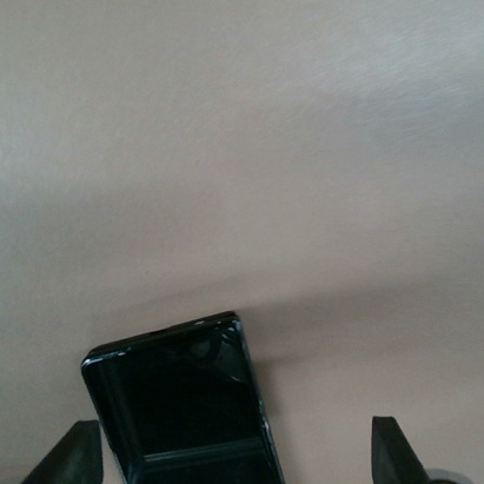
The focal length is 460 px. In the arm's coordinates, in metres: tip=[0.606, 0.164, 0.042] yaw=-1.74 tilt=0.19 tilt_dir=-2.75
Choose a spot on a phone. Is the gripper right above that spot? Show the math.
Phone: at (176, 397)
Spot straight below the gripper: (234, 372)
Gap right in the image ≈ -0.027 m
Gap up in the image ≈ -0.011 m
Image right, in the arm's axes = (cos(yaw), sin(yaw)) = (cos(-1.74), sin(-1.74)) = (-0.168, -0.986)
Image up, in the arm's axes = (-sin(yaw), cos(yaw)) = (0.986, -0.168)
Move = gap right * image right + gap up * image up = -0.027 * (-0.168, -0.986) + (-0.011) * (0.986, -0.168) = (-0.006, 0.028) m
Goal = tip + move = (0.606, 0.164) + (-0.006, 0.028) = (0.600, 0.192) m
Distance to move = sqrt((-0.006)^2 + 0.028^2) = 0.029 m
Lined up (within 0.02 m)? 0.029 >= 0.02, so no
